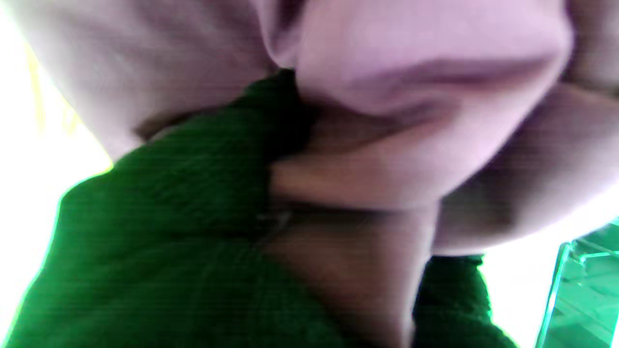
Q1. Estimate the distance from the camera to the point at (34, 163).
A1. About 39.4 centimeters

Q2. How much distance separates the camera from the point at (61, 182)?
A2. About 40.1 centimeters

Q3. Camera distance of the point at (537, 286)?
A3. About 52.5 centimeters

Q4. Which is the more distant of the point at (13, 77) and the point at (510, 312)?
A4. The point at (510, 312)

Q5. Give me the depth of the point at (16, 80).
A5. About 39.2 centimeters

